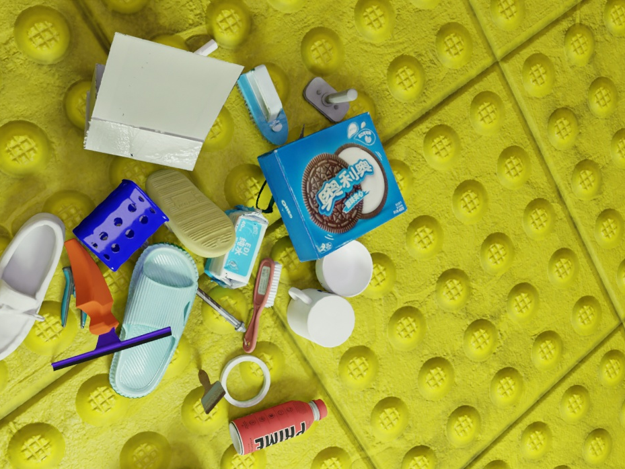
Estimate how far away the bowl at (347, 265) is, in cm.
112.8
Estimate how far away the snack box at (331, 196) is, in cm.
107.5
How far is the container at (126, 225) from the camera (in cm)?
93.4
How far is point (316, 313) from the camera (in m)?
1.052
